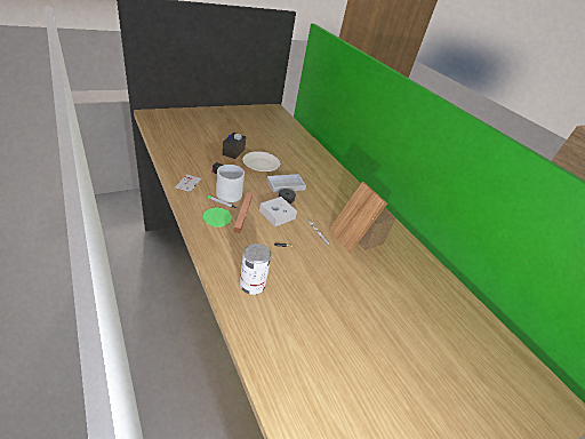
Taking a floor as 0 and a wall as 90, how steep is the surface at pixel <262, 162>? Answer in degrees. 1
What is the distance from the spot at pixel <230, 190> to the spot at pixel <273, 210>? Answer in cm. 15.3
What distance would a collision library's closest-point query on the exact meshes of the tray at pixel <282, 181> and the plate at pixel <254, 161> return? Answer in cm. 3.5
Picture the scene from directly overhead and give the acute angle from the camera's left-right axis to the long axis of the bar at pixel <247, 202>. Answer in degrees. 84
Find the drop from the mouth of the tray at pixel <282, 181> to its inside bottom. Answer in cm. 1.6
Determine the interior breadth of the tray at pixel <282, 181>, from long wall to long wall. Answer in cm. 6.4
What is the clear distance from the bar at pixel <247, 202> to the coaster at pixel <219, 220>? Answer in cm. 1.9
